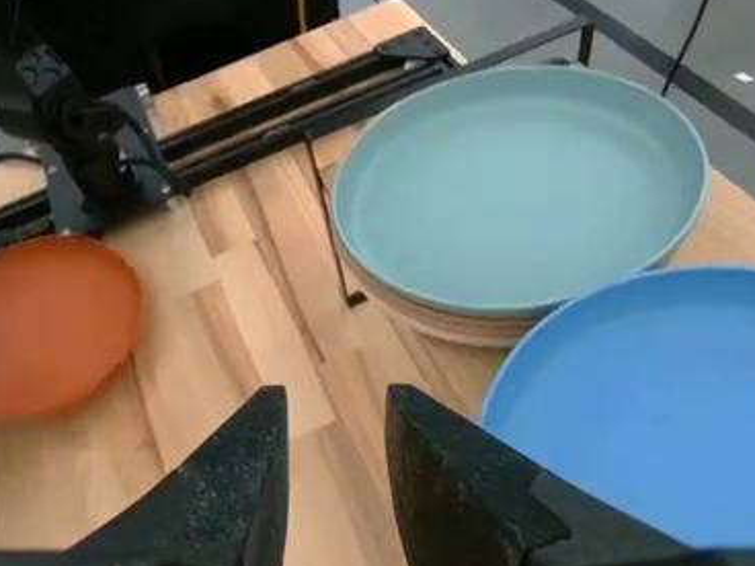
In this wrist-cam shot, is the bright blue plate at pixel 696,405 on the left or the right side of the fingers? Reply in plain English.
Right for the bright blue plate at pixel 696,405.
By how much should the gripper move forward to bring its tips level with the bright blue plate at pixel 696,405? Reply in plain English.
I'd say 15.8 cm.
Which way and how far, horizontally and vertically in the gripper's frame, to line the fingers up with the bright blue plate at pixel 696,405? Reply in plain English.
It's 17.1 cm right and 9.0 cm down.
